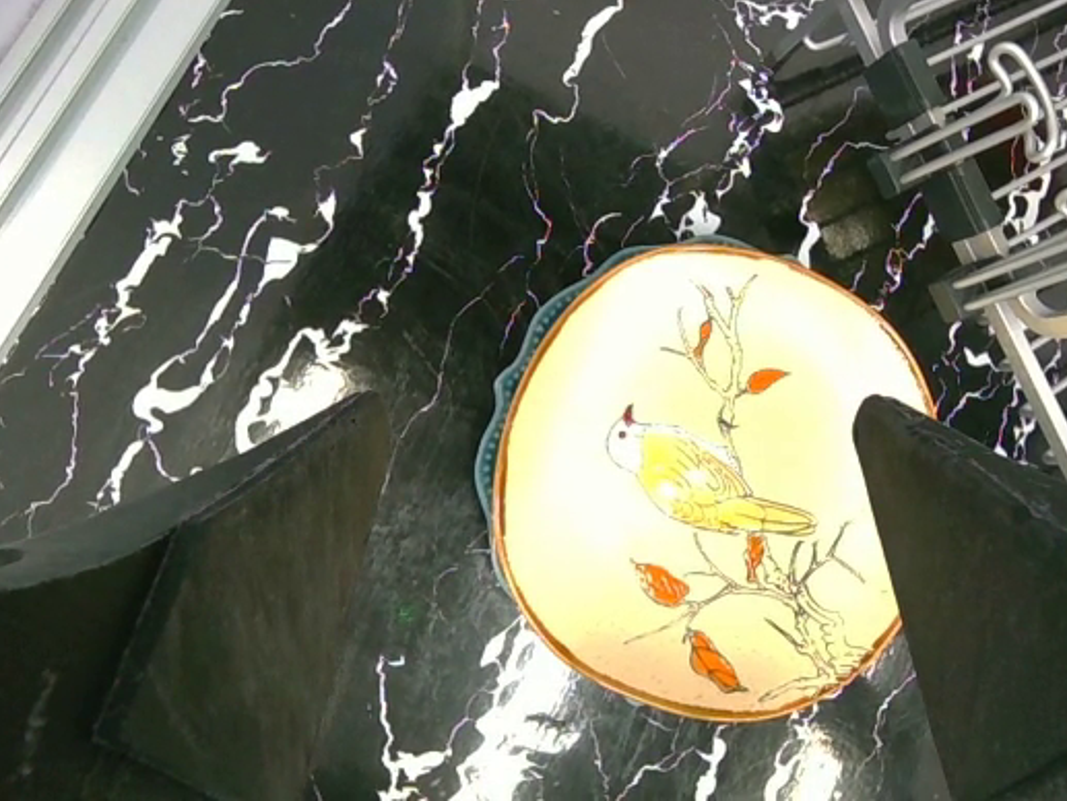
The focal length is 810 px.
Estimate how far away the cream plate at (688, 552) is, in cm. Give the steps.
Physical size ≈ 19.4 cm
Edge pixels: (670, 709), (743, 250)
Size in the image = √((743 − 670)² + (709 − 250)²) = 465 px
Distance from the camera = focal length × physical size ÷ size in the image = 810 × 19.4 ÷ 465 = 33.8 cm
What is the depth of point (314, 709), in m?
0.114
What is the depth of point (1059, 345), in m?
0.430
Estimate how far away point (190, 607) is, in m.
0.081
